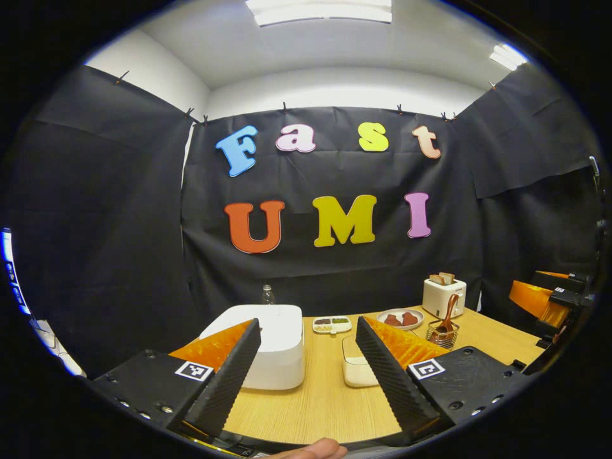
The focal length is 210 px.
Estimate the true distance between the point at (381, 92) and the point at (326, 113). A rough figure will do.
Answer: ~566 millimetres
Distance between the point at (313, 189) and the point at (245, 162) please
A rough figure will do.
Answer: ~427 millimetres
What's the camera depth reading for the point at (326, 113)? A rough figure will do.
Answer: ~1065 millimetres
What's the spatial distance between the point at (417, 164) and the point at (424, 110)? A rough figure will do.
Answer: ~607 millimetres
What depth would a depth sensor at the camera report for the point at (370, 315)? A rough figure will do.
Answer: ~824 millimetres
